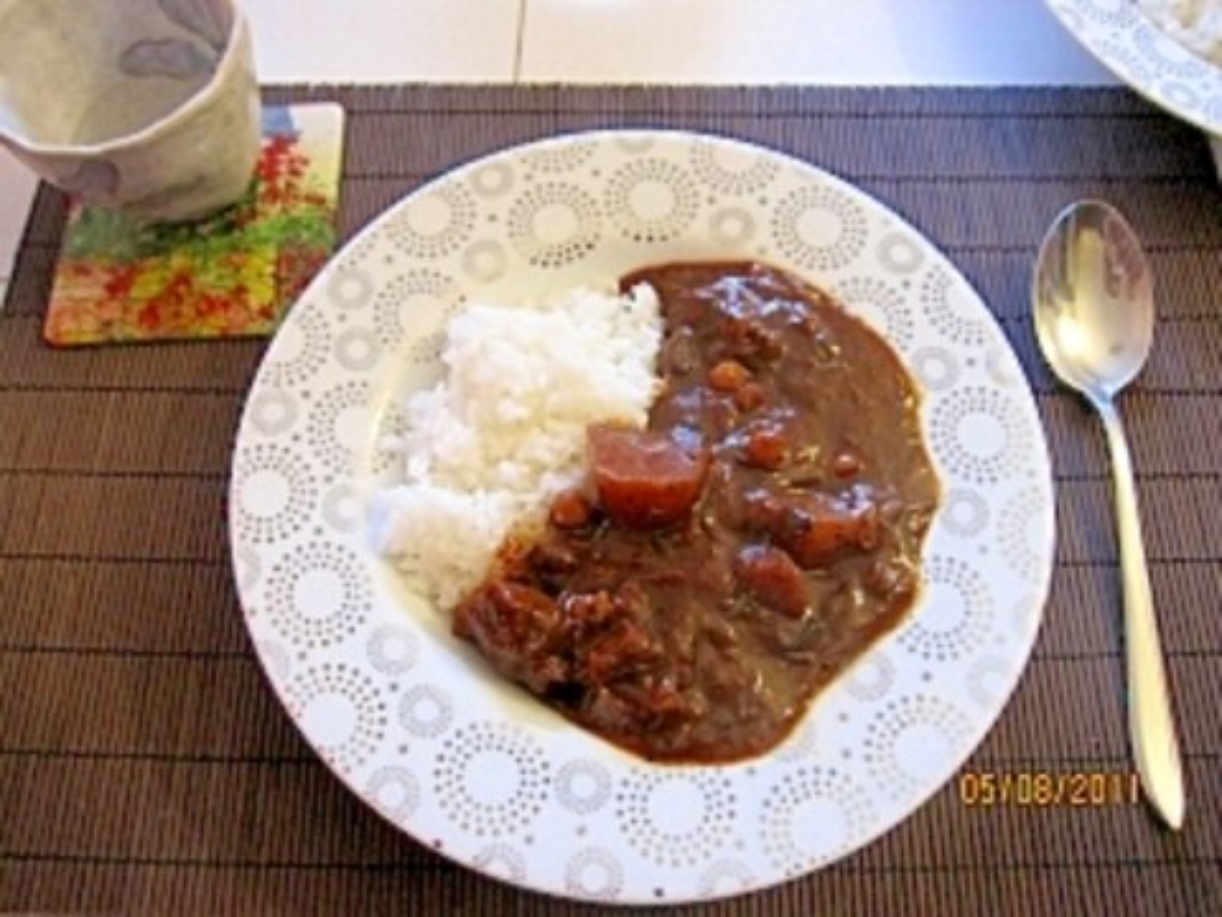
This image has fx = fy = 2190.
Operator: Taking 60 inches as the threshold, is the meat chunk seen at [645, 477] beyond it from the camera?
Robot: Nope
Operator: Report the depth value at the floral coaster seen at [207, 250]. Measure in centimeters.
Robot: 77.8
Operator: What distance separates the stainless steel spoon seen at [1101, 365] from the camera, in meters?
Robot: 0.740
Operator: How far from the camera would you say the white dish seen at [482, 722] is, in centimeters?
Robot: 64.5
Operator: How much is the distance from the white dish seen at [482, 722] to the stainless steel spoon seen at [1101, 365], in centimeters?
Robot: 25.0
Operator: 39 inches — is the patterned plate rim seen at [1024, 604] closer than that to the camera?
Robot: Yep
